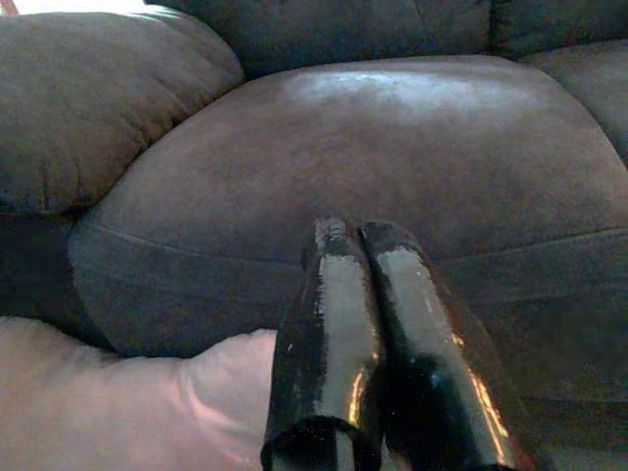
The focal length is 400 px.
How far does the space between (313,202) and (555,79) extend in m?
0.381

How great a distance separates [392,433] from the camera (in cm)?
6.1

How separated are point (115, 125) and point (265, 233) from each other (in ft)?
0.651

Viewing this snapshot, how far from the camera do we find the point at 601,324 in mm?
299

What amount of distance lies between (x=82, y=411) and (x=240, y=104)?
35.9 cm

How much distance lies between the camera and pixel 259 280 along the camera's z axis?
0.336m

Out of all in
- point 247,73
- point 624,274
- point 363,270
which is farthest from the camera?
point 247,73

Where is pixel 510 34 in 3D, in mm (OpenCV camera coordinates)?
(329, -327, 657)

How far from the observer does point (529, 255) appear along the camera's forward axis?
298 mm

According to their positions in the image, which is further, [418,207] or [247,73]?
[247,73]

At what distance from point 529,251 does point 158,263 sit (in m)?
0.305

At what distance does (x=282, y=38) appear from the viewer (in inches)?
26.83

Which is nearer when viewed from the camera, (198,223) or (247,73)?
(198,223)

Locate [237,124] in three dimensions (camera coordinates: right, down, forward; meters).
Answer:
(-0.082, -0.114, 0.424)

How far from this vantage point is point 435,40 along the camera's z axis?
65.9 centimetres

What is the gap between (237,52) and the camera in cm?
70.2

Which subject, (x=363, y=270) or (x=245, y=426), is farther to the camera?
(x=245, y=426)

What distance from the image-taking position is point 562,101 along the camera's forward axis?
15.87 inches

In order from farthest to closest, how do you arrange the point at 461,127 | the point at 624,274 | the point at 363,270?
the point at 461,127 → the point at 624,274 → the point at 363,270

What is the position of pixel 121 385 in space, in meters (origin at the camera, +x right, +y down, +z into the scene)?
(-0.176, 0.141, 0.357)

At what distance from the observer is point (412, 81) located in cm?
45.3

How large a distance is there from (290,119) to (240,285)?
0.180 metres

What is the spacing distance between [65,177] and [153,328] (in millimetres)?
157
